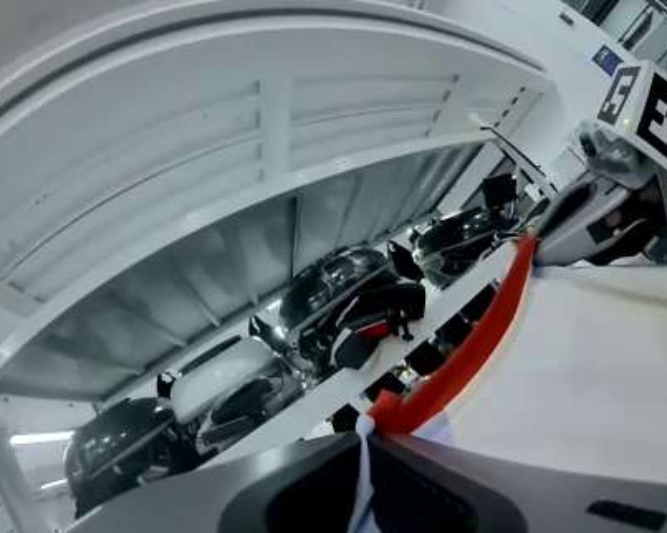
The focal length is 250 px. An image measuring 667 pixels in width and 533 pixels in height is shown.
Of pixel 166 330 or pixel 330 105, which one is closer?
pixel 166 330

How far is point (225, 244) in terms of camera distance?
24.08 inches

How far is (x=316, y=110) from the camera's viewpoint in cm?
169.9

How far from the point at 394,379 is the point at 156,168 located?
1717mm

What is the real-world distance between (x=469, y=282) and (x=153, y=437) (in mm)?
773

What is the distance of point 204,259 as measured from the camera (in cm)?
60.4

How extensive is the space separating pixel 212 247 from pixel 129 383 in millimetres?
727

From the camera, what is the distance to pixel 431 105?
2277mm

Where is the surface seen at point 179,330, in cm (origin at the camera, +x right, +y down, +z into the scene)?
(-55.2, 21.1, 80.1)

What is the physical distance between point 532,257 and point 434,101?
280.2 cm

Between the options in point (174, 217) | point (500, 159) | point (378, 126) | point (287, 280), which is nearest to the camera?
point (287, 280)

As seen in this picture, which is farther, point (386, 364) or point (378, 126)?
point (378, 126)

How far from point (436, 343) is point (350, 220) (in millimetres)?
692

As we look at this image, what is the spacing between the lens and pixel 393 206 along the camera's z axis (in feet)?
3.577

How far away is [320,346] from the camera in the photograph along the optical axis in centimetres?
48.1

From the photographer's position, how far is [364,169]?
66.3cm

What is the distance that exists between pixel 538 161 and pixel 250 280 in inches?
172.37

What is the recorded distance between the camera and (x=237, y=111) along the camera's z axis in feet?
4.480

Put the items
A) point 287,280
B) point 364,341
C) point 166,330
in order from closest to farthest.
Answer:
point 364,341 → point 166,330 → point 287,280

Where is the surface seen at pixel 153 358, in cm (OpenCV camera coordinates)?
(-70.0, 32.7, 81.0)

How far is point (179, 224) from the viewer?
475 mm

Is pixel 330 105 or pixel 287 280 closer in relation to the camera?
pixel 287 280

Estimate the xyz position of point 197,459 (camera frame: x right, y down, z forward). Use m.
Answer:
(-0.310, 0.408, 0.415)
